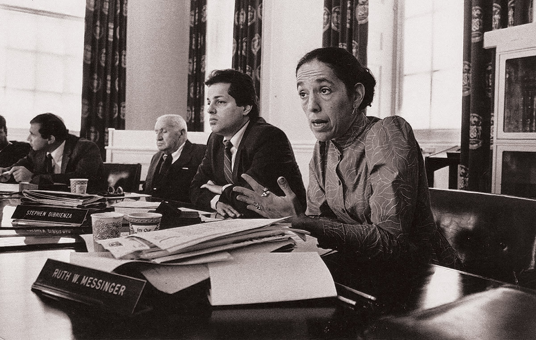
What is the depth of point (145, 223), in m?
1.10
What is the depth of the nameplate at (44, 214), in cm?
145.0
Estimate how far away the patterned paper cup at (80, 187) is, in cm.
218.4
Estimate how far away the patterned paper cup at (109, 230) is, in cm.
107.5
